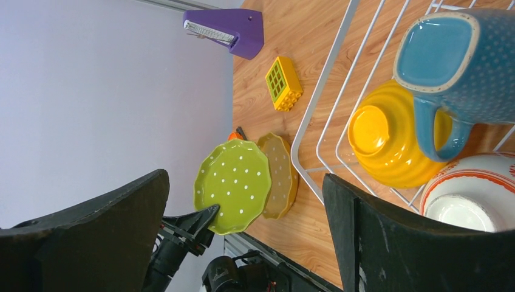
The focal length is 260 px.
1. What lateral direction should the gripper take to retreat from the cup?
Left
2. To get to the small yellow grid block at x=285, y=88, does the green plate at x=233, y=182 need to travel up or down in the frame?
Up
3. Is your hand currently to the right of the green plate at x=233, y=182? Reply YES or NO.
YES
